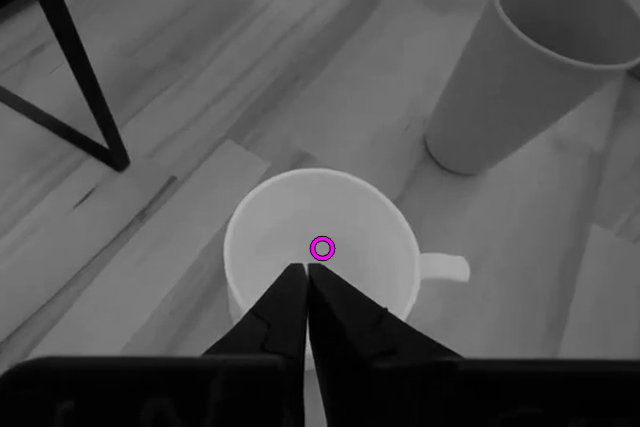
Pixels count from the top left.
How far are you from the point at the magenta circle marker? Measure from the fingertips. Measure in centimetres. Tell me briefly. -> About 11.0 centimetres.
